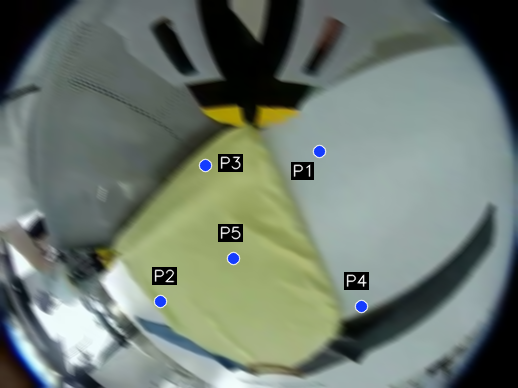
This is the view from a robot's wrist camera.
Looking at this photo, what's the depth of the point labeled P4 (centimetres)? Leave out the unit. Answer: 13.7
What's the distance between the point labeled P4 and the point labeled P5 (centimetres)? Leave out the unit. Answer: 15.8
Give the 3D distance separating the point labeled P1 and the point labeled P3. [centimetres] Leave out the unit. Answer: 9.9
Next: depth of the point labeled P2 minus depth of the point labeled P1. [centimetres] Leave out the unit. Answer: 14.1
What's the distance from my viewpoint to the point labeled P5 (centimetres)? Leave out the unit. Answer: 16.7
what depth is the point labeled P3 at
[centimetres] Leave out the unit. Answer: 15.2
